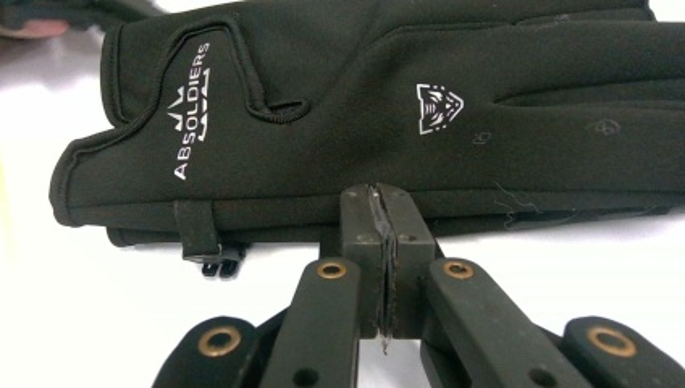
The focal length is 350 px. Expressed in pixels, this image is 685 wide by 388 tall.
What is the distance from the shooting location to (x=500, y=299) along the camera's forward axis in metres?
0.06

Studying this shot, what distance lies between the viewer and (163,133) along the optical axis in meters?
0.13

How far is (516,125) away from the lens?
110 millimetres

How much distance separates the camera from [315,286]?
66 mm

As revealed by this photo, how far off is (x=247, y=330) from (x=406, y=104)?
0.281 ft

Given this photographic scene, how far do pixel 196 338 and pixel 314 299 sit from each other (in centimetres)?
2.0

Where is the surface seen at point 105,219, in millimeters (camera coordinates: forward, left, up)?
(128, 86, -9)

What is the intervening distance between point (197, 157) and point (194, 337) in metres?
0.08

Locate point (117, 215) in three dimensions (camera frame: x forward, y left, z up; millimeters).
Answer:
(126, 81, -8)

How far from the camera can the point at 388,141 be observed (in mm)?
115

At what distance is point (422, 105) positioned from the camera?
11.4 centimetres

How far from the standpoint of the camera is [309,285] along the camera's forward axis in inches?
2.62

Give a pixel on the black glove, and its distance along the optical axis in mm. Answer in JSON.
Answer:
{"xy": [364, 104], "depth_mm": 114}

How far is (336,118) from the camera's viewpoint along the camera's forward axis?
11.3 cm
